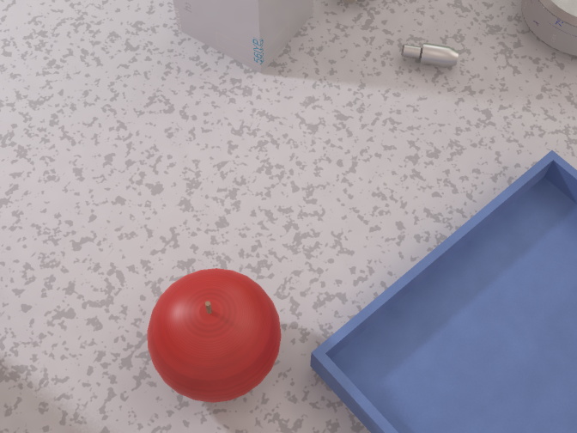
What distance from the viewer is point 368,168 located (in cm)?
49.2

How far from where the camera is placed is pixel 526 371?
423mm

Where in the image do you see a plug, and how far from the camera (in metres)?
(432, 54), 0.522 metres

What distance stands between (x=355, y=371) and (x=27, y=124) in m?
0.27

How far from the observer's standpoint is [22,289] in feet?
1.48

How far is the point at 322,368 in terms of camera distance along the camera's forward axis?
0.41 m

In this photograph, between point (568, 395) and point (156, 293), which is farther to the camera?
point (156, 293)

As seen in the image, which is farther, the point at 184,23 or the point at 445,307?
the point at 184,23

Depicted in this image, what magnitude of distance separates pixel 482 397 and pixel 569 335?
0.07 meters

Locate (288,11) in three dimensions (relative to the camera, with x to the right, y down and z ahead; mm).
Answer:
(0, -138, 517)

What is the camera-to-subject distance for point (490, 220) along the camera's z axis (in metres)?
0.47

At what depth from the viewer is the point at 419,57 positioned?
1.734ft

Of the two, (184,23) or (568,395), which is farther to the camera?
(184,23)

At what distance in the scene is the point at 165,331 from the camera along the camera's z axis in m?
0.38

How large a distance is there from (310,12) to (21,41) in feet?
0.67

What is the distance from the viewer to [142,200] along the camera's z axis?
480 mm

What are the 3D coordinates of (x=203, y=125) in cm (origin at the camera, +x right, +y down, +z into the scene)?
(-5.6, -6.0, 50.8)

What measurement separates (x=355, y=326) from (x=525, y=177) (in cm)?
14.5
